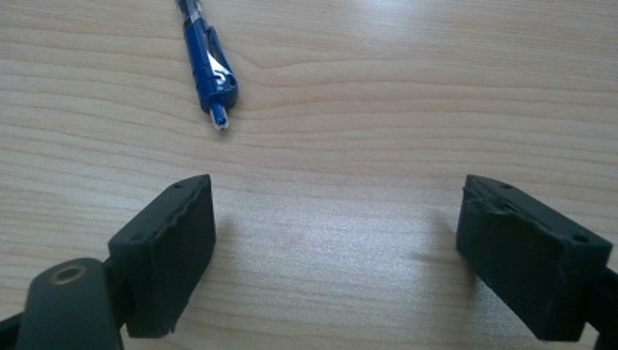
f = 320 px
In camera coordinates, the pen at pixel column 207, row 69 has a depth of 13 centimetres.
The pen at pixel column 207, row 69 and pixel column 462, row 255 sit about 12 centimetres from each other.
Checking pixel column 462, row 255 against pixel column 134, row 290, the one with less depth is pixel column 134, row 290.
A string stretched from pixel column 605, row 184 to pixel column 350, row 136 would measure 9 centimetres.
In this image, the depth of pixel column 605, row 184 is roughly 11 centimetres.
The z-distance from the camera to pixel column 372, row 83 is 14 centimetres.
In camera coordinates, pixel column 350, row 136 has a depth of 12 centimetres.
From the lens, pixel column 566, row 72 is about 14 centimetres away.
